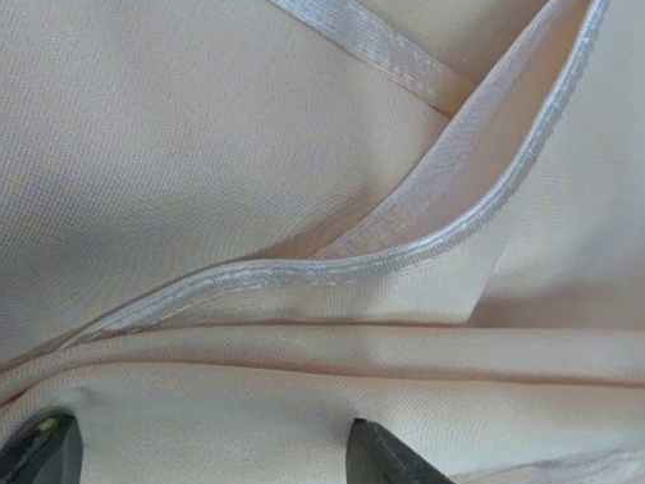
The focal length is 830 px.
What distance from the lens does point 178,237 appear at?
149 mm

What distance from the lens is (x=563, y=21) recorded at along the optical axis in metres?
0.175

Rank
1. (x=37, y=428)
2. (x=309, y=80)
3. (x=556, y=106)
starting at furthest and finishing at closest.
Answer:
(x=556, y=106) > (x=309, y=80) > (x=37, y=428)

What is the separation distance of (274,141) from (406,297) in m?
0.044

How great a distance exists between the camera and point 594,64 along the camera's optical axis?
184mm

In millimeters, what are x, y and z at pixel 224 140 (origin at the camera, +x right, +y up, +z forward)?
(-18, 18, 147)

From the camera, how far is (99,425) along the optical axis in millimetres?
145

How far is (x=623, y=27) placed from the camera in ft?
0.609

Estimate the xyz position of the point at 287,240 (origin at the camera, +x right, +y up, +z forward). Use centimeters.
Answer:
(-0.7, 0.0, 16.0)

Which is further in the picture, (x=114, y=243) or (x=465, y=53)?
(x=465, y=53)

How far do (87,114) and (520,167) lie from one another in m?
0.089

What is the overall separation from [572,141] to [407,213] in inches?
1.66

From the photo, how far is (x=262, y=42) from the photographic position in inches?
5.78

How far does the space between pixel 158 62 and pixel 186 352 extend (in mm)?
52

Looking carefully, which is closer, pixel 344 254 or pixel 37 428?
pixel 37 428

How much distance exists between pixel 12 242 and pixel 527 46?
0.104m

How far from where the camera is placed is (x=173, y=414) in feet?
0.490

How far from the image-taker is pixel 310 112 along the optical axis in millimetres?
154

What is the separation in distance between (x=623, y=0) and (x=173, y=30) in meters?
0.097

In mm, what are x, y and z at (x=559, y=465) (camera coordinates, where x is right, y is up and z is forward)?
(65, -62, 233)

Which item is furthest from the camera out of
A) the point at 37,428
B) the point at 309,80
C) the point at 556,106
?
the point at 556,106

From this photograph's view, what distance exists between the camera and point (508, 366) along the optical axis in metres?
0.180

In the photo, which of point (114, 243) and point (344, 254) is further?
point (344, 254)
